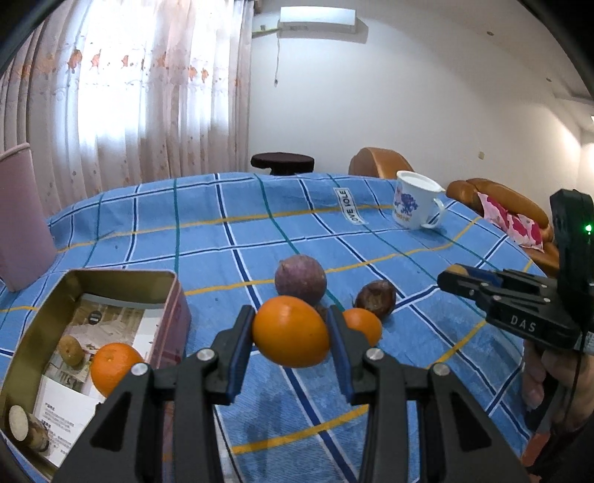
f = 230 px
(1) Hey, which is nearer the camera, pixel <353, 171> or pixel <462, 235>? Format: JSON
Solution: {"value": "pixel <462, 235>"}
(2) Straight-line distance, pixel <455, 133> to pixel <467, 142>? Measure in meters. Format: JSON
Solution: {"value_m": 0.21}
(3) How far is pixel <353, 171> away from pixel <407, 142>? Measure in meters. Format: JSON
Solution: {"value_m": 0.95}
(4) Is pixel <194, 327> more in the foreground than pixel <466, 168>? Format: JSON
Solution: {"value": true}
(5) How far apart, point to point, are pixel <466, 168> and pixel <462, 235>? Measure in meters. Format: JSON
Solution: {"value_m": 2.70}
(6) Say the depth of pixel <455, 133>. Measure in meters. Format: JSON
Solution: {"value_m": 1.87}
